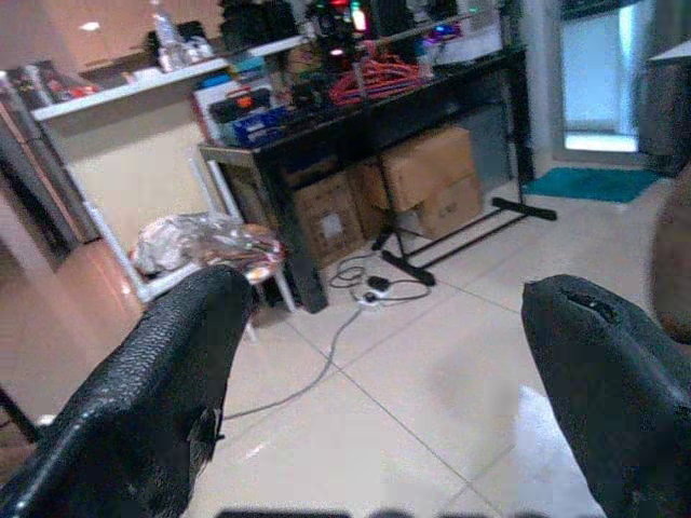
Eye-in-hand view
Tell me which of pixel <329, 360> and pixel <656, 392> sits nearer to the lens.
pixel <656, 392>
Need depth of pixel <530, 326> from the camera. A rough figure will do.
10 cm
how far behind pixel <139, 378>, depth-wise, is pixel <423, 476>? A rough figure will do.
94 cm
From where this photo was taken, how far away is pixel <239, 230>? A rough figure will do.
148 cm
